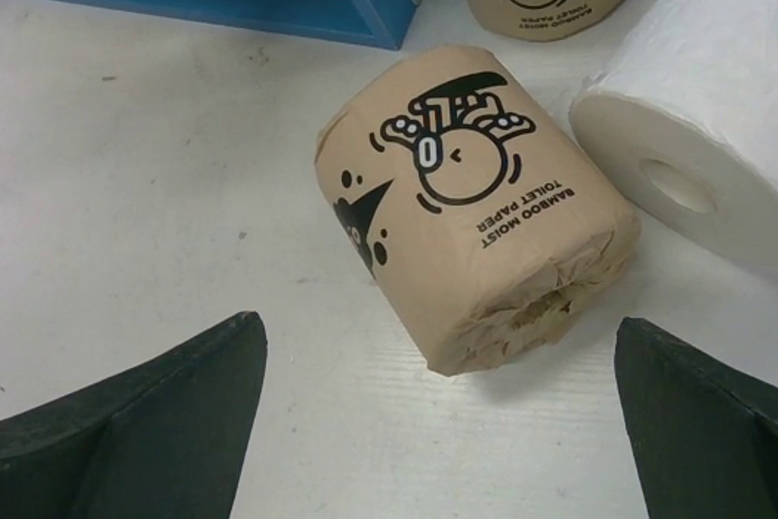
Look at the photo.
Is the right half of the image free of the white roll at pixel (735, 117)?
no

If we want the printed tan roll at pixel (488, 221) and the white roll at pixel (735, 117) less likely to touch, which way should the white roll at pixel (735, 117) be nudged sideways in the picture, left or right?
right

